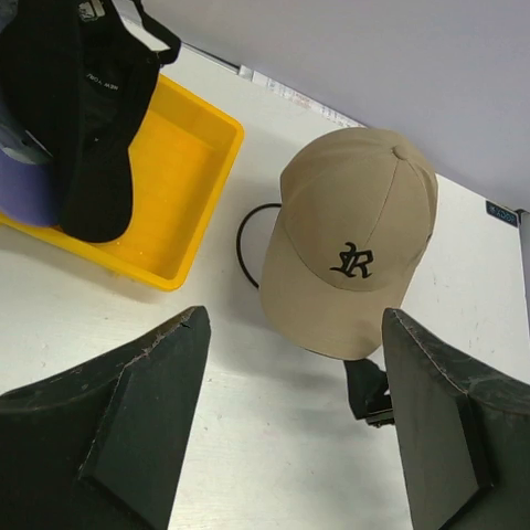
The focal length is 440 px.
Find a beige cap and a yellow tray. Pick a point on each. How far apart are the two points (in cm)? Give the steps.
Beige cap: at (353, 229), depth ≈ 39.2 cm
Yellow tray: at (183, 149), depth ≈ 57.9 cm
Gap in the image plane ≈ 24.2 cm
Depth gap = 57.9 − 39.2 = 18.7 cm
Total distance = √(gap in the image plane² + depth gap²) = √(24.2² + 18.7²) = 30.6 cm
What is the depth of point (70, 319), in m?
0.461
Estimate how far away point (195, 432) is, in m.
0.500
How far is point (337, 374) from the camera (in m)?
0.622
